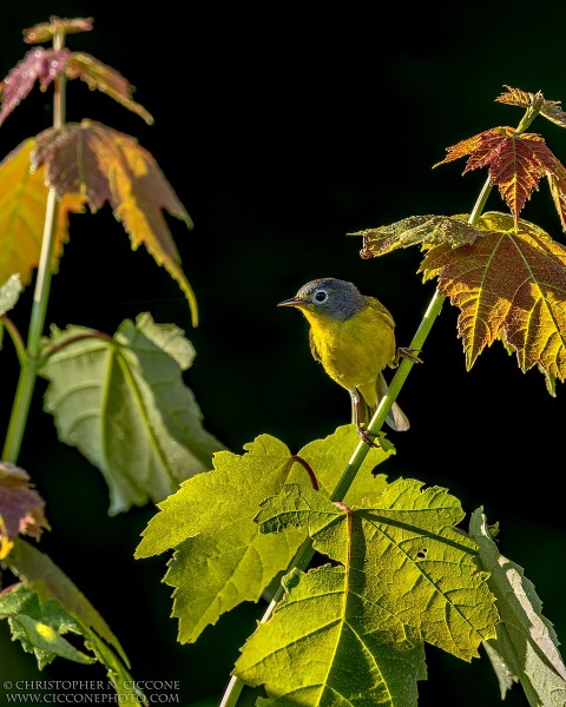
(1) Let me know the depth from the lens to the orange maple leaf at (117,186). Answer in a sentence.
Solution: The depth at the orange maple leaf at (117,186) is 0.634 metres.
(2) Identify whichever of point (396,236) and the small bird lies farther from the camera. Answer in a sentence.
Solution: Checking point (396,236) against the small bird, the farther from the camera turns out to be the small bird.
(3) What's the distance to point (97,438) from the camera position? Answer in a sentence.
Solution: The estimated depth of point (97,438) from the camera is 0.708 metres.
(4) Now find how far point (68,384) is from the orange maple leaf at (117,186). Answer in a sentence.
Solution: A straight line from the orange maple leaf at (117,186) to point (68,384) would be 0.119 metres long.
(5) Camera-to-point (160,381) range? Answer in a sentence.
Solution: Point (160,381) lies at roughly 0.691 metres from the camera.
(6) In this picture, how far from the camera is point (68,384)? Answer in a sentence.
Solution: Seen from the camera, point (68,384) lies at a depth of 0.718 metres.
